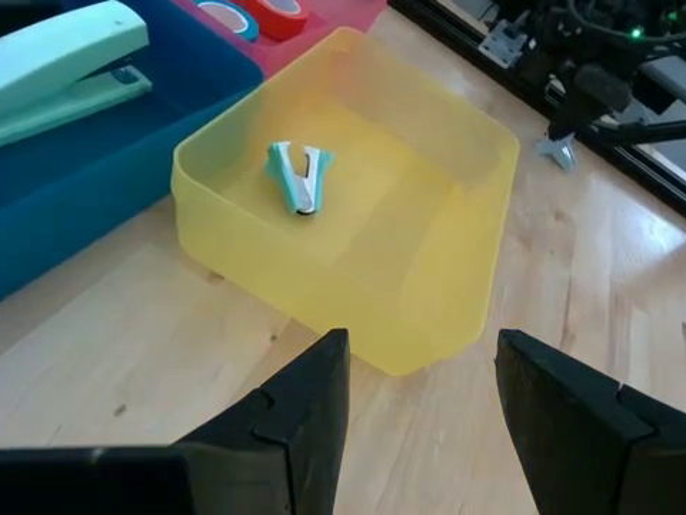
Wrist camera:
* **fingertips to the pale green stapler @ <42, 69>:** 27.7 cm
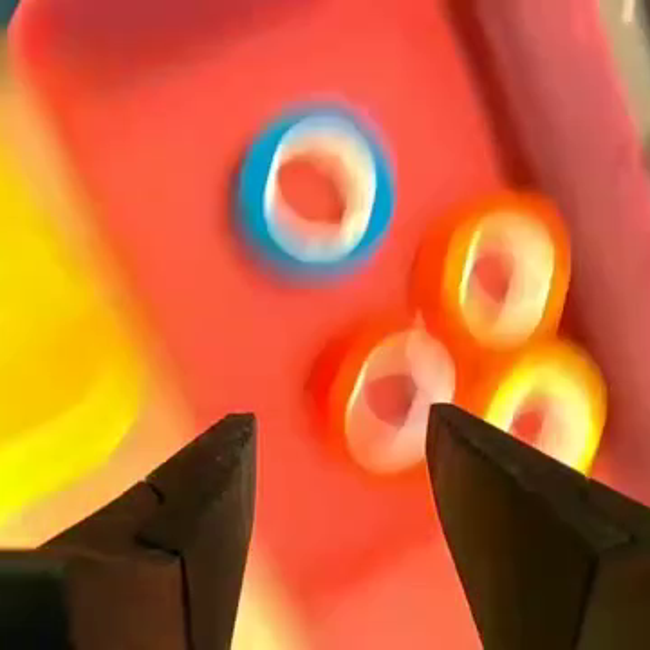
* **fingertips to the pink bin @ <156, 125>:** 16.0 cm
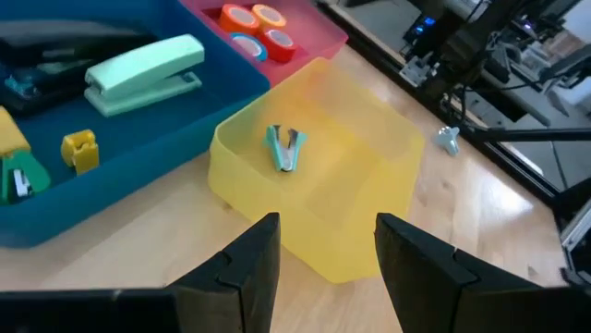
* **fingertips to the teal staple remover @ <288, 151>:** 23.5 cm
